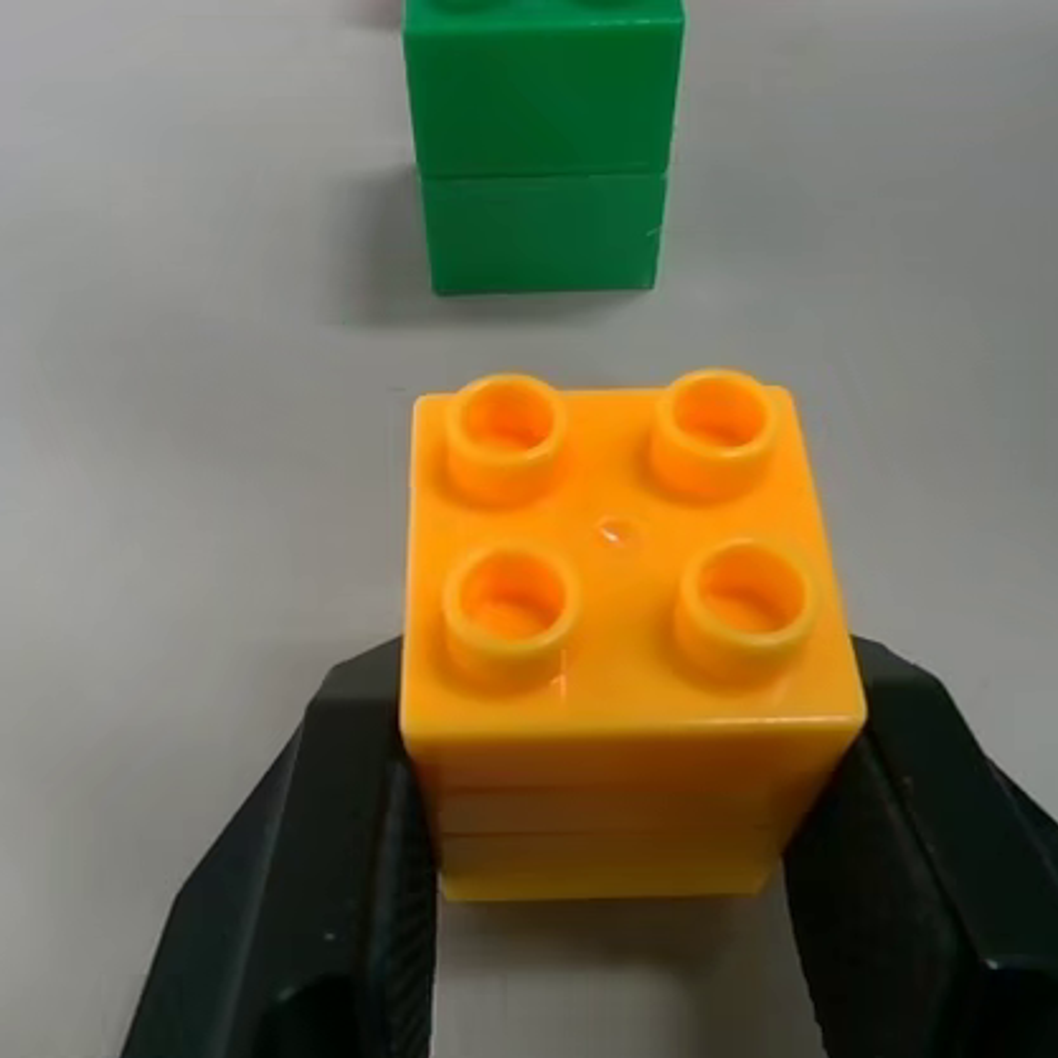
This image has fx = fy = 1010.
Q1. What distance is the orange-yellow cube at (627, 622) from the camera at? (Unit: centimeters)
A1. The depth is 7.3 cm.

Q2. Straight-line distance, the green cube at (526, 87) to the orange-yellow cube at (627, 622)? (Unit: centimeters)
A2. Looks like 8.1 cm.

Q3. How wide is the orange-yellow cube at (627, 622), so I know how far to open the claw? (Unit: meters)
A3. About 0.033 m, judging by the image.

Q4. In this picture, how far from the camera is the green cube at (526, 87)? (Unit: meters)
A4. Roughly 0.121 m from the viewpoint.

